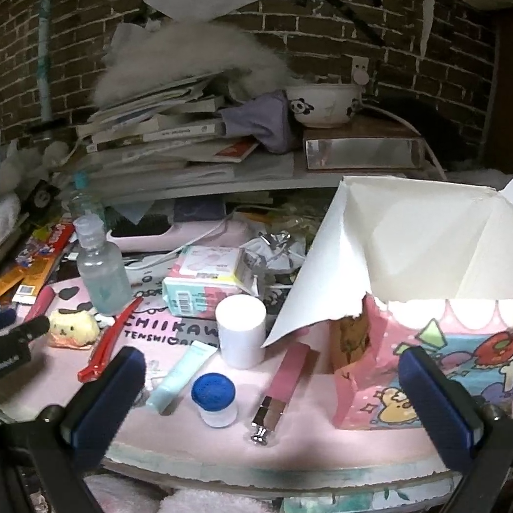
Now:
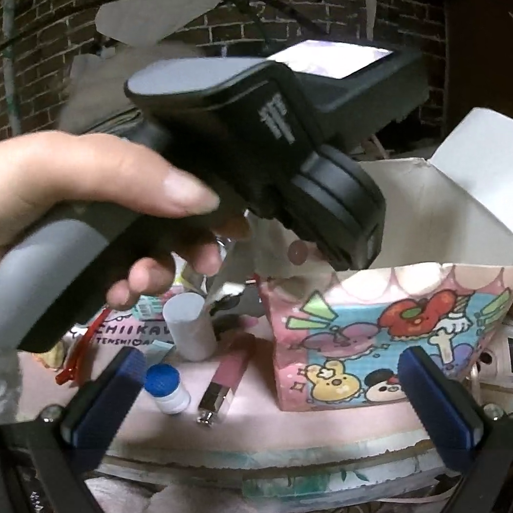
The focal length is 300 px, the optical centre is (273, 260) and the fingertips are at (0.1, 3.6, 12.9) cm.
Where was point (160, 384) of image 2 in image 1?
[214, 396]
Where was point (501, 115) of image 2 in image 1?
out of view
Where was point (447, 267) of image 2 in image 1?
out of view
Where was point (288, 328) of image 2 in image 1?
[395, 354]
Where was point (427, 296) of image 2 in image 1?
out of view
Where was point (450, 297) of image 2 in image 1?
out of view
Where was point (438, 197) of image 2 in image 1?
[505, 229]
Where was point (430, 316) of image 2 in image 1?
[512, 348]
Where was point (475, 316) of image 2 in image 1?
out of view
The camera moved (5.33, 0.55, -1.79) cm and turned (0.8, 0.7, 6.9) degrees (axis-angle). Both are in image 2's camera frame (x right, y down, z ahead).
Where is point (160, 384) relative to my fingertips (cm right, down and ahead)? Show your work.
Same point in image 1: (214, 396)
Lens distortion: too large to triangulate
Depth: about 20.2 cm
Right of the camera: about -8.6 cm
Down from the camera: about 9.4 cm
From the fingertips = (right, down, depth) - fingertips = (-8.6, 9.4, 20.2) - (0.1, 3.6, 12.9) = (-8.7, 5.8, 7.3) cm
Between the fingers? no
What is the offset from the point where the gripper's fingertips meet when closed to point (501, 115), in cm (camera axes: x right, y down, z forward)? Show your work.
Same point in image 1: out of view, so can't triangulate
Depth: about 15.9 cm
Right of the camera: about 17.4 cm
Down from the camera: about -11.1 cm
From the fingertips = (right, down, depth) - fingertips = (17.4, -11.1, 15.9) - (0.1, 3.6, 12.9) = (17.3, -14.7, 3.0) cm
Between the fingers? no
